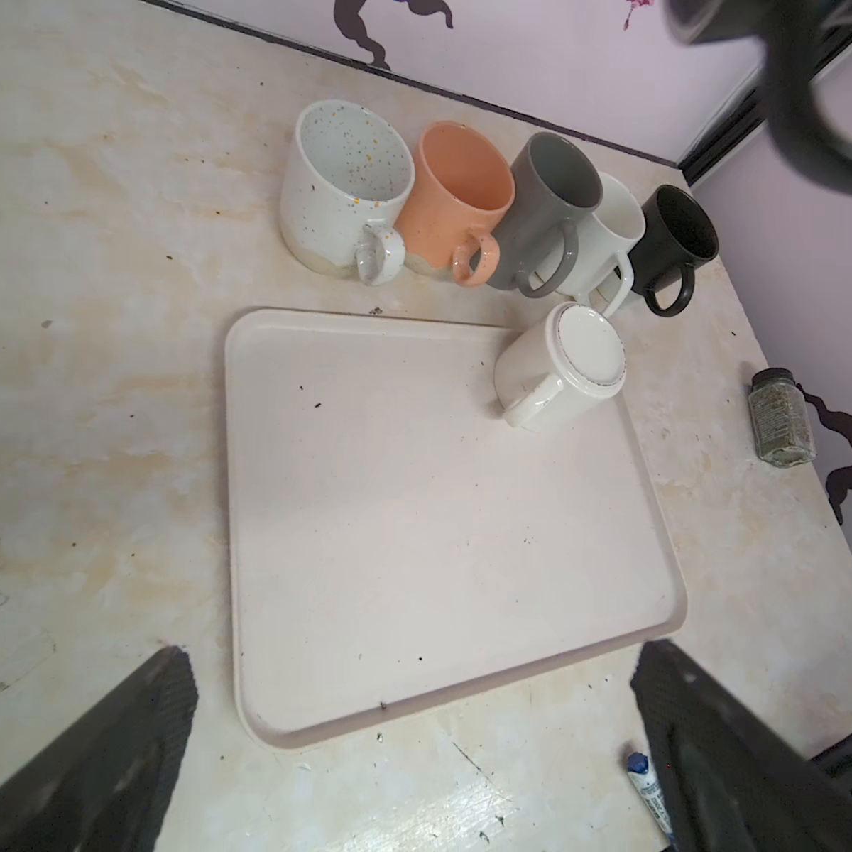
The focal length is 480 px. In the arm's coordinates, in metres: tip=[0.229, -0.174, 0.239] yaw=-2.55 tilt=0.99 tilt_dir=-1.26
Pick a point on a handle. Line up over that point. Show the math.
Handle: at (378, 250)
Where the gripper would land: (260, 670)
Error right in the picture ~ 0.040 m
Error up in the picture ~ 0.249 m
Picture right, in the arm's axes = (cos(yaw), sin(yaw)) = (cos(-2.55), sin(-2.55)) = (-0.830, -0.558)
Picture up, in the arm's axes = (-sin(yaw), cos(yaw)) = (0.558, -0.830)
Move = error right * picture right + error up * picture up = 0.040 * (-0.830, -0.558) + 0.249 * (0.558, -0.830) = (0.106, -0.229) m
Goal = tip + move = (0.229, -0.174) + (0.106, -0.229) = (0.335, -0.403) m
Length of the move = sqrt(0.106**2 + (-0.229)**2) = 0.252 m
Already lined up (within 0.02 m)? 0.252 >= 0.02, so no
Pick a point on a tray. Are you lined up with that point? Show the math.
Tray: at (449, 552)
Where the gripper would land: (260, 670)
Error right in the picture ~ 0.129 m
Error up in the picture ~ 0.072 m
Picture right, in the arm's axes = (cos(yaw), sin(yaw)) = (cos(-2.55), sin(-2.55)) = (-0.830, -0.558)
Picture up, in the arm's axes = (-sin(yaw), cos(yaw)) = (0.558, -0.830)
Move = error right * picture right + error up * picture up = 0.129 * (-0.830, -0.558) + 0.072 * (0.558, -0.830) = (-0.067, -0.132) m
Goal = tip + move = (0.229, -0.174) + (-0.067, -0.132) = (0.162, -0.306) m
Length of the move = sqrt((-0.067)**2 + (-0.132)**2) = 0.148 m
Lined up (within 0.02 m)? 0.148 >= 0.02, so no
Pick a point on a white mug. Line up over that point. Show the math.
White mug: at (350, 164)
Where the gripper would land: (260, 670)
Error right in the picture ~ 0.021 m
Error up in the picture ~ 0.350 m
Picture right, in the arm's axes = (cos(yaw), sin(yaw)) = (cos(-2.55), sin(-2.55)) = (-0.830, -0.558)
Picture up, in the arm's axes = (-sin(yaw), cos(yaw)) = (0.558, -0.830)
Move = error right * picture right + error up * picture up = 0.021 * (-0.830, -0.558) + 0.350 * (0.558, -0.830) = (0.178, -0.302) m
Goal = tip + move = (0.229, -0.174) + (0.178, -0.302) = (0.407, -0.476) m
Length of the move = sqrt(0.178**2 + (-0.302)**2) = 0.351 m
Already lined up (within 0.02 m)? 0.351 >= 0.02, so no
